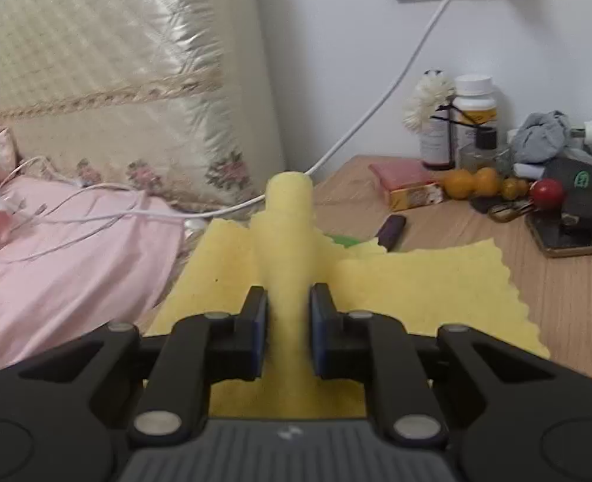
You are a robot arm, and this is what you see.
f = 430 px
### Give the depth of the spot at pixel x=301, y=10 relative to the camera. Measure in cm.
Maybe 52.3cm.

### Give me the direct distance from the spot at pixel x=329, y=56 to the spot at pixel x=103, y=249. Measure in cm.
It comes to 37.1cm.

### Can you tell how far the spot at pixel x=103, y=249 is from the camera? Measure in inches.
Close to 18.7in.

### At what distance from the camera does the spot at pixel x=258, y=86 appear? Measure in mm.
The depth is 560mm.

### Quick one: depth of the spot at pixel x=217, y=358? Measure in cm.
It's about 9.1cm away.

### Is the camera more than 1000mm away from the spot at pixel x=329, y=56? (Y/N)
N

